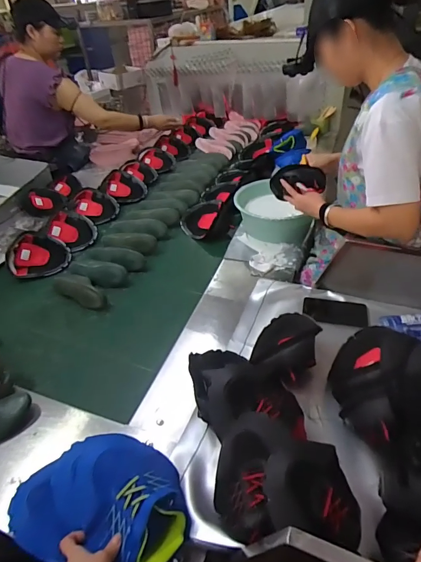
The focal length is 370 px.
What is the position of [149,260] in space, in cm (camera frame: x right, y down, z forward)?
(-21.3, -7.6, 129.3)

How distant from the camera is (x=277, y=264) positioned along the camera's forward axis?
1.221 metres

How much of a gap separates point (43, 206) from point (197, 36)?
1487mm

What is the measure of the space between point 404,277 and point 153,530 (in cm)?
82.9

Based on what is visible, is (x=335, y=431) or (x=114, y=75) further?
(x=114, y=75)

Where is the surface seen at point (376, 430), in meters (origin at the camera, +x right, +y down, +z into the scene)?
(0.297, 0.266, 0.678)

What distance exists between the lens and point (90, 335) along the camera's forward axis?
1.080m

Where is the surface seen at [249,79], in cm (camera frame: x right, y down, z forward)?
(23.6, -123.3, 220.3)

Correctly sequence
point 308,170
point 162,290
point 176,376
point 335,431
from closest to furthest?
point 335,431, point 176,376, point 308,170, point 162,290

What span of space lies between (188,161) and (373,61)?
116.3cm

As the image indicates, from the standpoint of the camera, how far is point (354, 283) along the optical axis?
1.043m

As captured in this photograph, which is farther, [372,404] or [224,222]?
[224,222]

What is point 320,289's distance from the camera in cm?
107.3

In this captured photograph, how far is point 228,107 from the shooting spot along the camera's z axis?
92.93 inches

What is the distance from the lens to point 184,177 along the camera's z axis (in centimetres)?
172.1

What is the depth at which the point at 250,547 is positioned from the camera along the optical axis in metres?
0.572

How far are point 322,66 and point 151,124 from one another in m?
1.149

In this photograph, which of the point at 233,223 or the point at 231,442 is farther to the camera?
the point at 233,223

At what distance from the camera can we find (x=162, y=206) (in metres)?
1.505

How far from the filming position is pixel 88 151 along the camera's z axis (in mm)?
2008

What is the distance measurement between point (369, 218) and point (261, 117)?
169.1 centimetres

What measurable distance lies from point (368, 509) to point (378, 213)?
60.0 cm

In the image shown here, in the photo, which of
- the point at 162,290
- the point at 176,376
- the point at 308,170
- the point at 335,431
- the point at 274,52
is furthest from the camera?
the point at 274,52
